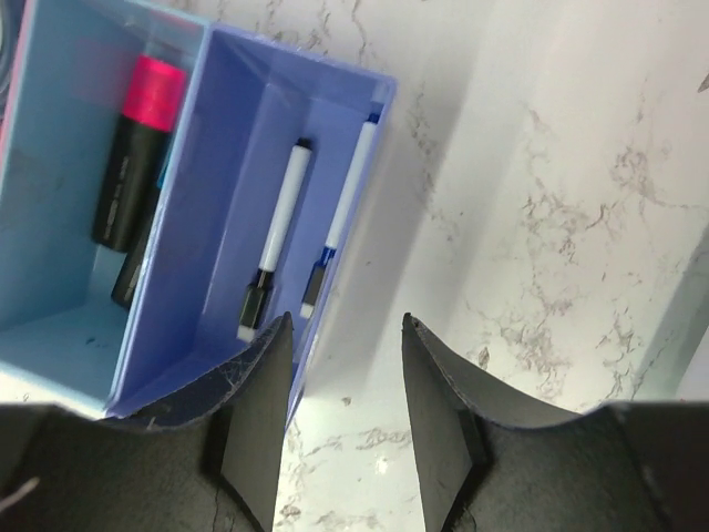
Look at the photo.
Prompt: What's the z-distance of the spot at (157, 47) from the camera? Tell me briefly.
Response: 9.1 inches, roughly.

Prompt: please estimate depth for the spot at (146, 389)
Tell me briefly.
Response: I'd say 8.0 inches.

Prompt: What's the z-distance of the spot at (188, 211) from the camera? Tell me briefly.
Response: I'd say 7.7 inches.

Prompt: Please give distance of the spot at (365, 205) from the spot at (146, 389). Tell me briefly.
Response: roughly 5.6 inches

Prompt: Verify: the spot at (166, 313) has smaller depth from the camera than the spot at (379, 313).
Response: Yes

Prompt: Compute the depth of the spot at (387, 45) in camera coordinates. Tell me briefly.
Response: The spot at (387, 45) sits about 8.8 inches away.

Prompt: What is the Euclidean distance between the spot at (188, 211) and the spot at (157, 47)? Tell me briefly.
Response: 4.0 inches or so.

